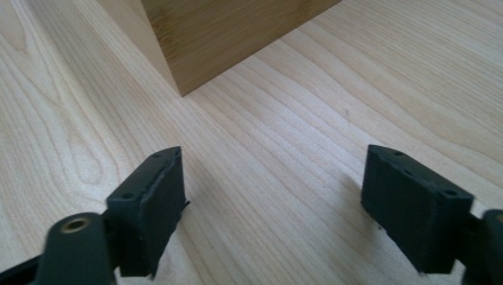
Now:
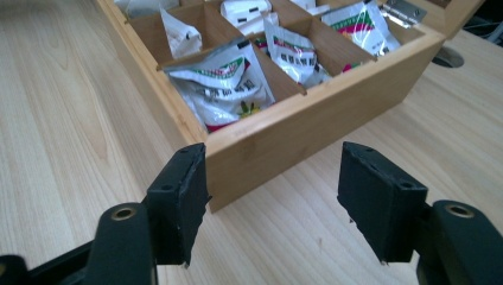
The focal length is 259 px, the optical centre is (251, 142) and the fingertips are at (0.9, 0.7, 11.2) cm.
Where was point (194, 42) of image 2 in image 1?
out of view
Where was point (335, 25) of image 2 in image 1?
out of view
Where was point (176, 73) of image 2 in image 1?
out of view
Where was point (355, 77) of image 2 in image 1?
out of view
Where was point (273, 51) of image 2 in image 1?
out of view
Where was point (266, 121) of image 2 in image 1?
out of view
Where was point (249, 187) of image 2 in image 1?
[233, 60]
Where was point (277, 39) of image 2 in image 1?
out of view
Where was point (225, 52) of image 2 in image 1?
out of view
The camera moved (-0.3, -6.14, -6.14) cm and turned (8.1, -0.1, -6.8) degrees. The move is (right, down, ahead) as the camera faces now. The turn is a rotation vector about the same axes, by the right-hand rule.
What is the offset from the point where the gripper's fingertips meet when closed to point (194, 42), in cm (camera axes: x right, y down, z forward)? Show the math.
In image 1: out of view, so can't triangulate
Depth by eye ≈ 20.0 cm
Right of the camera = (x − centre x) × depth / focal length = (194 − 251) × 20.0 / 259 = -4.4 cm
Down from the camera = (y − centre y) × depth / focal length = (42 − 142) × 20.0 / 259 = -7.7 cm
Offset = (right, down, depth) − fingertips = (-4.4, -7.7, 20.0) − (0.9, 0.7, 11.2) = (-5.3, -8.4, 8.8) cm
Would closing now pinch that exact spot? no
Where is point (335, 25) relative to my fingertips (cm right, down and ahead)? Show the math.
In image 1: out of view, so can't triangulate
Depth by eye ≈ 23.0 cm
Right of the camera = (x − centre x) × depth / focal length = (335 − 251) × 23.0 / 259 = 7.5 cm
Down from the camera = (y − centre y) × depth / focal length = (25 − 142) × 23.0 / 259 = -10.4 cm
Offset = (right, down, depth) − fingertips = (7.5, -10.4, 23.0) − (0.9, 0.7, 11.2) = (6.6, -11.1, 11.8) cm
Would closing now pinch that exact spot? no
